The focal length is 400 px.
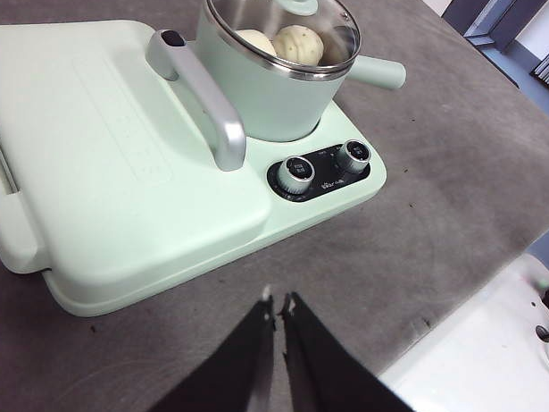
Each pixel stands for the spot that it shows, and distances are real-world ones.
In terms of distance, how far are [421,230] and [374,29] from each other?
46.0 cm

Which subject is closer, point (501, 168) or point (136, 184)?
point (136, 184)

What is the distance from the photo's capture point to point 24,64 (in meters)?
0.324

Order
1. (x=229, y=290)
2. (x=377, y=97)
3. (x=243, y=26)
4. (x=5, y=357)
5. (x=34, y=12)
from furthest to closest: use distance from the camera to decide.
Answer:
(x=377, y=97) → (x=34, y=12) → (x=243, y=26) → (x=229, y=290) → (x=5, y=357)

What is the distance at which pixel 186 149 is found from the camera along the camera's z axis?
0.329 meters

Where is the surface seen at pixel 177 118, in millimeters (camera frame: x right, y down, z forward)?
(-82, -74, 346)

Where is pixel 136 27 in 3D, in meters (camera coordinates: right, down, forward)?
(-0.133, -0.173, 0.397)

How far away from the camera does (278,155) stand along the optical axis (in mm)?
409

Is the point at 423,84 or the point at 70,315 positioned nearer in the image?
the point at 70,315

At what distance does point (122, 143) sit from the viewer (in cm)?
31.3

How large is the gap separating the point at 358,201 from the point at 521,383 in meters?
0.251

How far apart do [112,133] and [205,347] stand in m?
0.185

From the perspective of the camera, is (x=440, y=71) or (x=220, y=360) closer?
(x=220, y=360)

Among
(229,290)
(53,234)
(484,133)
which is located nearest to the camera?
(53,234)

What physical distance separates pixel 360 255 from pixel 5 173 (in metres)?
0.332

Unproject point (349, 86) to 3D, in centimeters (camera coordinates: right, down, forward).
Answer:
(11.7, -18.7, 63.5)

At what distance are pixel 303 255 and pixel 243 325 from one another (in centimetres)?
32.1

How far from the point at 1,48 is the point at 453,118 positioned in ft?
2.089

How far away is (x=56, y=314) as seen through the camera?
1.012ft

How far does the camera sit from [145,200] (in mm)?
292

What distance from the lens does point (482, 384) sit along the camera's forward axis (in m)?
0.397

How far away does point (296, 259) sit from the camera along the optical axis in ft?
1.349

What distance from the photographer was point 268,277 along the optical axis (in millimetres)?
388
